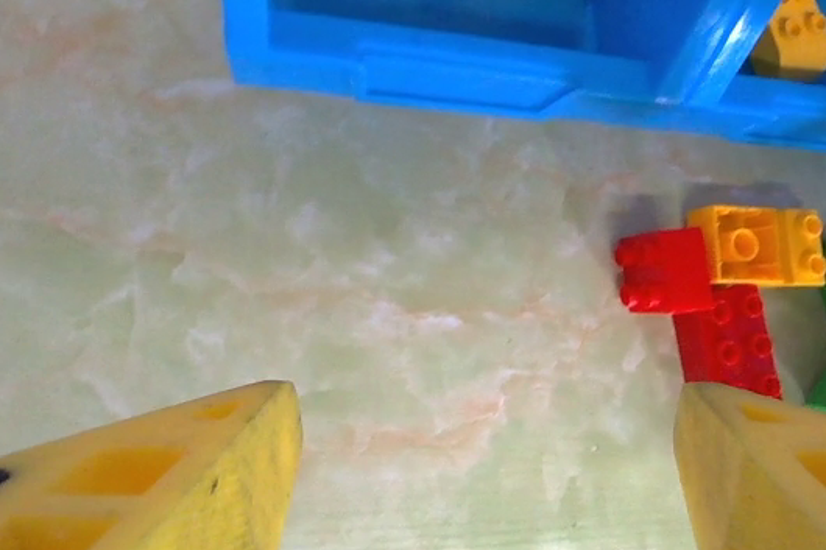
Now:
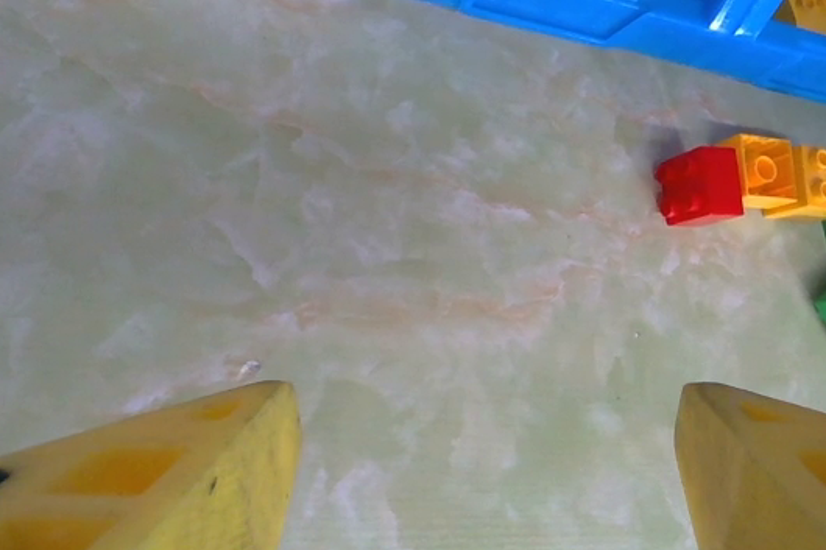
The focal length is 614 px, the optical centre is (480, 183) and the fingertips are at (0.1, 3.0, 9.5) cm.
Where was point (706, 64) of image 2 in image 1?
[666, 126]
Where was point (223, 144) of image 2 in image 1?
[89, 282]
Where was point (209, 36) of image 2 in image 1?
[67, 155]
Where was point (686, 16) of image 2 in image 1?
[628, 87]
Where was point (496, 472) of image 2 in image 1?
out of view
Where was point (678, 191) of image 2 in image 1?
[637, 277]
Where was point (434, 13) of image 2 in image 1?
[330, 98]
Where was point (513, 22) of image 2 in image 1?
[423, 104]
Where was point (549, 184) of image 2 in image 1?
[485, 282]
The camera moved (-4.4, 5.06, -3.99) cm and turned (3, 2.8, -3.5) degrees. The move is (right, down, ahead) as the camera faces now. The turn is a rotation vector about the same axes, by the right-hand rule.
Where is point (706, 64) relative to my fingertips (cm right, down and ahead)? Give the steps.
Same point in image 1: (666, 126)
Lens distortion: small
Corrected for the turn = (666, 126) rotated by (-3, -2.8, 3.5) degrees = (635, 169)
Shift in y = 169 - 64 = 105 px
Pixels from centre = 169 - 183 = -14 px
Depth = (focal length * move down - pixels from centre * move ahead) / shift = (614 * 5.06 - (-14) * (-3.99)) / 105 = (3106.84 - 55.86) / 105 = 3050.98 / 105 = 29.1 cm
Right of the camera = (x - centre x) * depth / focal length = (706 - 480) * 29.1 / 614 = 10.7 cm
Down from the camera = (y - centre y) * depth / focal length = (64 - 183) * 29.1 / 614 = -5.6 cm
Offset = (right, down, depth) - fingertips = (10.7, -5.6, 29.1) - (0.1, 3.0, 9.5) = (10.6, -8.6, 19.6) cm
Between the fingers? no
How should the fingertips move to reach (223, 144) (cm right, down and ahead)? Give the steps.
Same point in image 1: (89, 282)
Lens distortion: small
Corrected for the turn = (89, 282) rotated by (-3, -2.8, 3.5) degrees = (35, 293)
Shift in x = 35 - 223 = -188 px
Pixels from centre = 35 - 480 = -445 px
Depth = (focal length * move right - pixels from centre * move ahead) / shift = (614 * (-4.4) - (-445) * (-3.99)) / (-188) = (-2701.6 - 1775.55) / (-188) = -4477.15 / (-188) = 23.8 cm
Right of the camera = (x - centre x) * depth / focal length = (223 - 480) * 23.8 / 614 = -10.0 cm
Down from the camera = (y - centre y) * depth / focal length = (144 - 183) * 23.8 / 614 = -1.5 cm
Offset = (right, down, depth) - fingertips = (-10.0, -1.5, 23.8) - (0.1, 3.0, 9.5) = (-10.1, -4.5, 14.3) cm
Between the fingers? no
